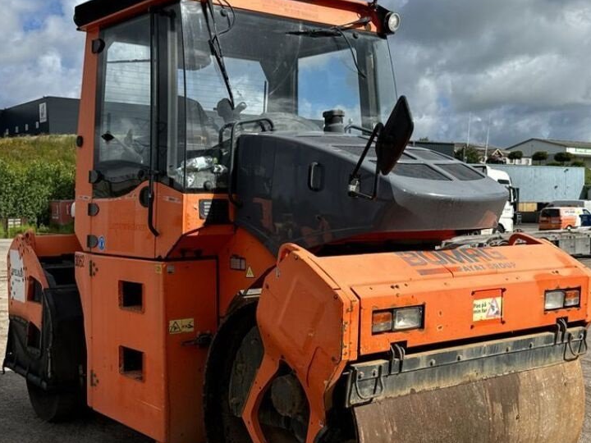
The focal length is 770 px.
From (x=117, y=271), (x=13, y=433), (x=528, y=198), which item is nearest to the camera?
(x=117, y=271)

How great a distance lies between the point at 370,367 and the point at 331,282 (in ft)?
1.22

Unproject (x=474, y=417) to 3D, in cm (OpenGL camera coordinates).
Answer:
(79, -86, -338)

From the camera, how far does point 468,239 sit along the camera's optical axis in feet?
13.4

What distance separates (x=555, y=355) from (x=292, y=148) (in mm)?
1633

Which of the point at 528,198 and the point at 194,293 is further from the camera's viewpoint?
the point at 528,198

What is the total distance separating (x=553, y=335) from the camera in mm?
3730

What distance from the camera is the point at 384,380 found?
3085 mm

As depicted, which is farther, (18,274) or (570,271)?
(18,274)

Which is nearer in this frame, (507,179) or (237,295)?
(237,295)

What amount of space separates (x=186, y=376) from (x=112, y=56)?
6.72 feet

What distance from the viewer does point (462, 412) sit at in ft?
10.9

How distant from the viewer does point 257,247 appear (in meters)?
4.04

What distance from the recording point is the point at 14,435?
5.59 metres

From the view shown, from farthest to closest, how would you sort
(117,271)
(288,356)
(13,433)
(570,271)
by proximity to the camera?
(13,433)
(117,271)
(570,271)
(288,356)

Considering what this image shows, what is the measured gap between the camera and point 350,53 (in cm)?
484

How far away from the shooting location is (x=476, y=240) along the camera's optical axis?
409cm

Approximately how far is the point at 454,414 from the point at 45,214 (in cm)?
3426

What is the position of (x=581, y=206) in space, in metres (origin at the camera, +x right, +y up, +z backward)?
(12.90, 0.68, -34.90)

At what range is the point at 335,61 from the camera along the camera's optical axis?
4.77 meters

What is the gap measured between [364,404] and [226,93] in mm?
1963

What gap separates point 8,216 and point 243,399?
108ft

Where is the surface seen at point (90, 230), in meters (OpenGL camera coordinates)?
(-1.32, -0.06, -4.94)
